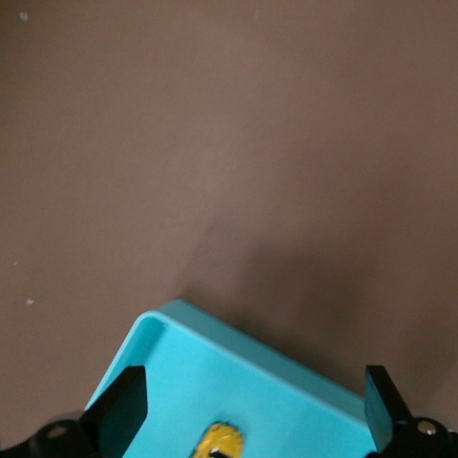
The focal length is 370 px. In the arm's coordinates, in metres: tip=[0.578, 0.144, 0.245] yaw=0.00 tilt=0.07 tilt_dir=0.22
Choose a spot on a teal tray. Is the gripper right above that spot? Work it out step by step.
Teal tray: pixel (212, 374)
Spot straight below the gripper: (255, 272)
Offset right in the picture ≈ -0.051 m
Offset up in the picture ≈ -0.115 m
Picture right, in the arm's axes = (cos(yaw), sin(yaw)) = (cos(0.00), sin(0.00)) = (1.000, 0.000)
Picture up, in the arm's axes = (-sin(yaw), cos(yaw)) = (0.000, 1.000)
Move = offset right × picture right + offset up × picture up = -0.051 × (1.000, 0.000) + (-0.115) × (0.000, 1.000) = (-0.051, -0.115) m
Target = tip + move = (0.578, 0.144) + (-0.051, -0.115) = (0.527, 0.029) m
Distance to move = √((-0.051)² + (-0.115)²) = 0.126 m
Lined up (within 0.02 m)? 0.126 ≥ 0.02, so no
